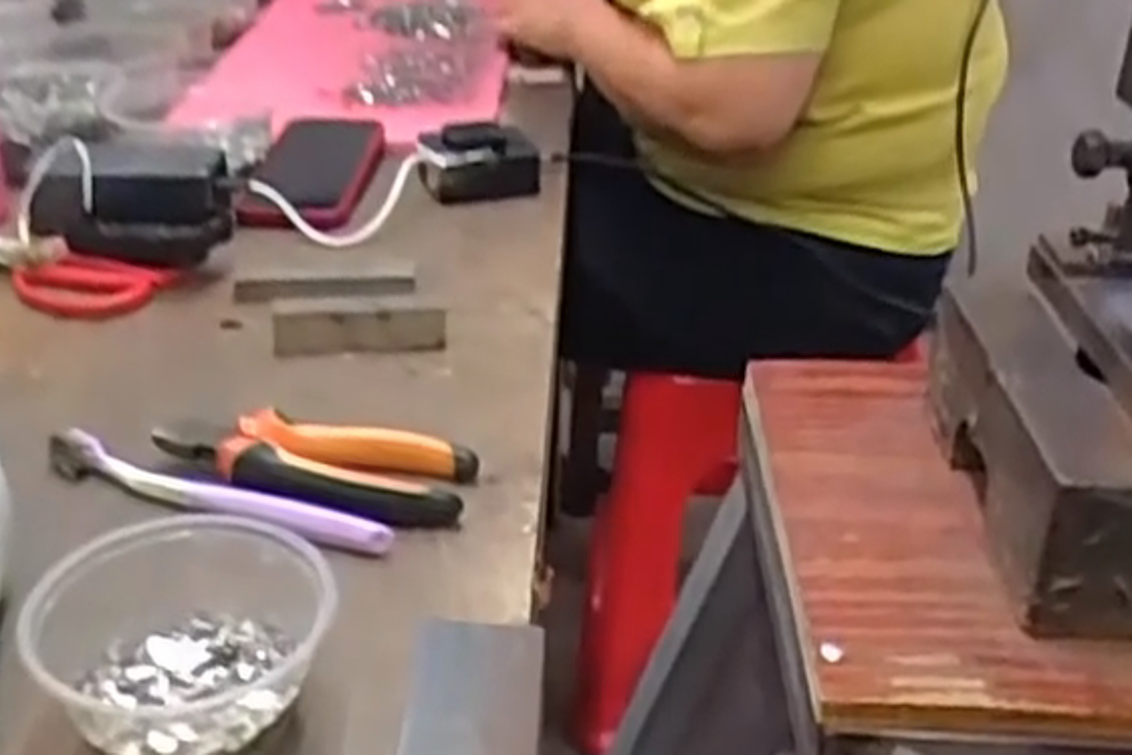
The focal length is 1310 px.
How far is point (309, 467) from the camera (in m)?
0.600
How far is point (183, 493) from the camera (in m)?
0.591
